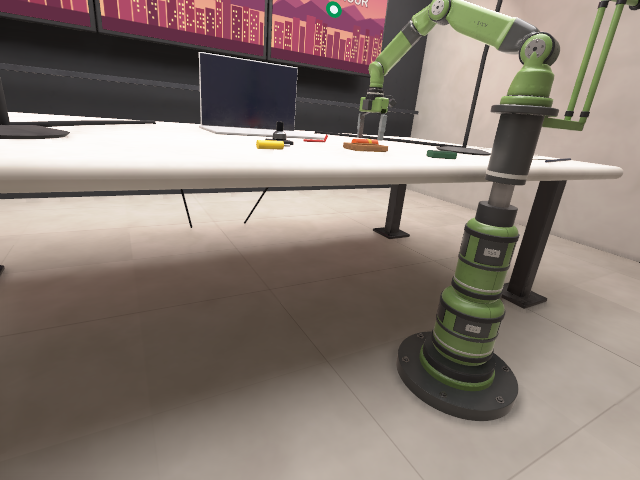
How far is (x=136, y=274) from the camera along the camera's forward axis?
1822mm

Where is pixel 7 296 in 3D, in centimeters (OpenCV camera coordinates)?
(-138.4, 25.0, 152.9)

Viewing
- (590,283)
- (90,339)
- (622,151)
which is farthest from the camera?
(622,151)

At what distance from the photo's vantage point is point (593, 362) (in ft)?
4.733

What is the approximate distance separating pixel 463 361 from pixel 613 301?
1497 millimetres

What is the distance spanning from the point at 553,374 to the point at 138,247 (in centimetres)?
224.8

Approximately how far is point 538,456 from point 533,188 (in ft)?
9.783

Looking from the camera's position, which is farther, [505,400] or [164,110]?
[164,110]

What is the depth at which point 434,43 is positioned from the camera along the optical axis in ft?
13.793

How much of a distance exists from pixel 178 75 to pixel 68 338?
2.644m

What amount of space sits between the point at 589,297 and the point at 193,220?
2.731 meters

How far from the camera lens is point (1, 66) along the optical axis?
7.895 feet

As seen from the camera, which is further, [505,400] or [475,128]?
[475,128]

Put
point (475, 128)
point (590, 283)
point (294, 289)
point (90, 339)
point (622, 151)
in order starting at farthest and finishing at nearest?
point (475, 128), point (622, 151), point (590, 283), point (294, 289), point (90, 339)

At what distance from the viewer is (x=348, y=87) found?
157.54 inches

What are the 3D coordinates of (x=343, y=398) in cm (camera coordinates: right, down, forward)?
(7.8, 52.4, 114.1)

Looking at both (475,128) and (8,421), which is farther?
(475,128)

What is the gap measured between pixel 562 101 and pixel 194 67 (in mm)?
3331

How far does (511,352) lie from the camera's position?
4.787 ft

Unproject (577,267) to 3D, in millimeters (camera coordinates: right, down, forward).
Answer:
(1854, 198, 2487)

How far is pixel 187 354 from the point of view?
4.187 feet

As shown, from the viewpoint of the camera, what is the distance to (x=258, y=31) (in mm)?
3081

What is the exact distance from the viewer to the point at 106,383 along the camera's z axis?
43.90 inches
